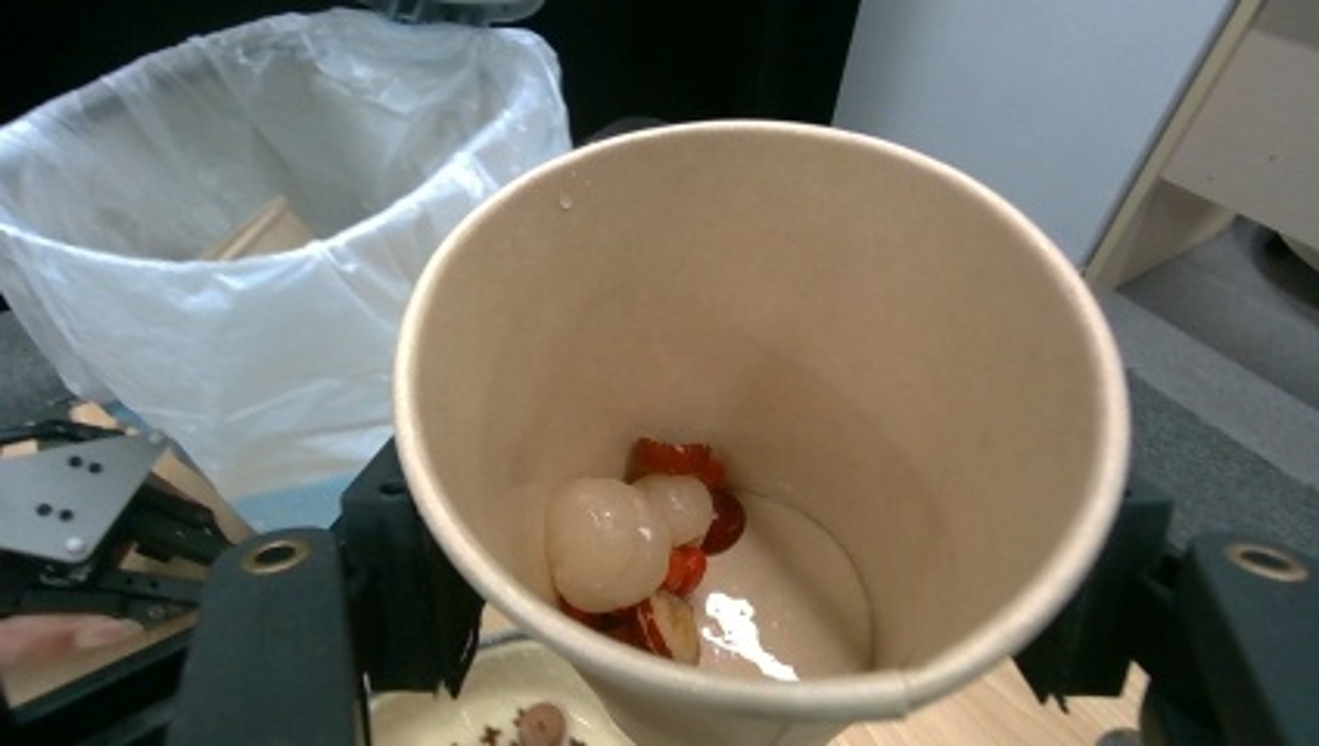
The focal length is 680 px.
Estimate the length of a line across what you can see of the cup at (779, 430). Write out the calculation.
True size ≈ 7.5 cm
Edge pixels: (526, 178), (1004, 655)
Size in the image = sqrt((1004 - 526)^2 + (655 - 178)^2) = 675 px
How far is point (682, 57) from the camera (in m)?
1.656
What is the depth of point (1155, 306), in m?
1.461
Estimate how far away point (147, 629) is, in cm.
32.6
